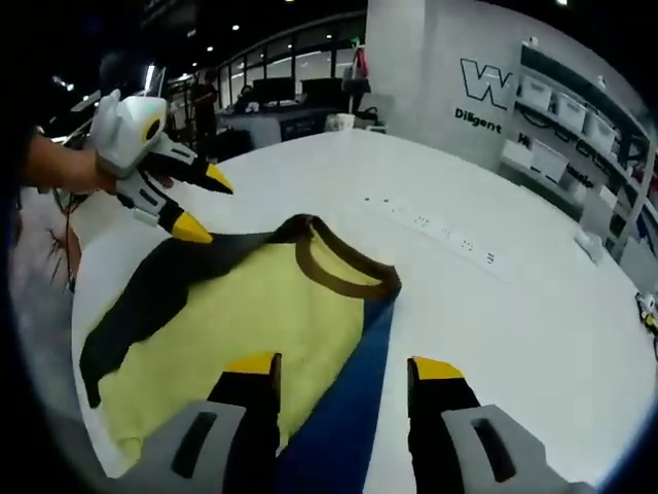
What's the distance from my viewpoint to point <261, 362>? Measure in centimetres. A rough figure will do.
9 cm.
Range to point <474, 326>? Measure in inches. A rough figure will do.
8 in.
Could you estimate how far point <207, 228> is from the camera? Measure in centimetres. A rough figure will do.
30 cm.
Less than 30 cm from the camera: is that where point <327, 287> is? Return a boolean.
True
